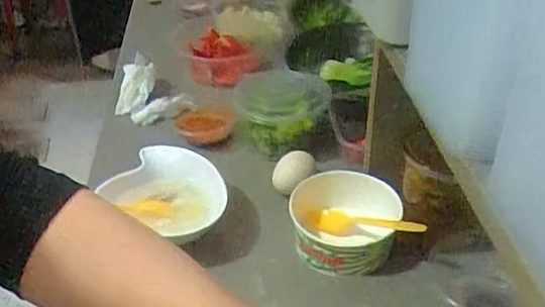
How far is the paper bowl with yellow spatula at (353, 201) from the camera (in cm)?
55.8
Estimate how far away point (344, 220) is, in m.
0.538
